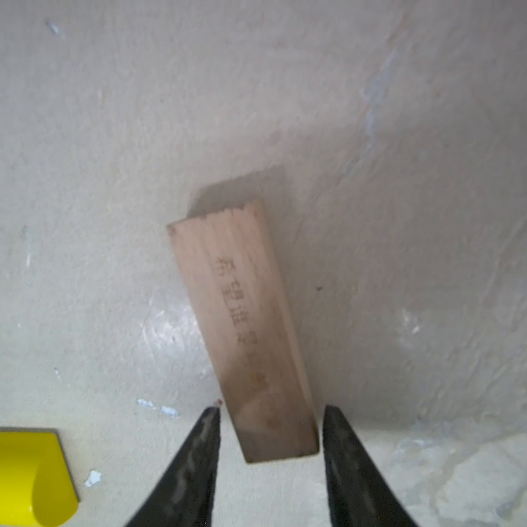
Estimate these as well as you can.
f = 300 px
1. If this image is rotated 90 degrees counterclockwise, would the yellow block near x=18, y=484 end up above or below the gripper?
below
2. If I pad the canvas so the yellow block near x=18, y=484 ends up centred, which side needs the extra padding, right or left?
left
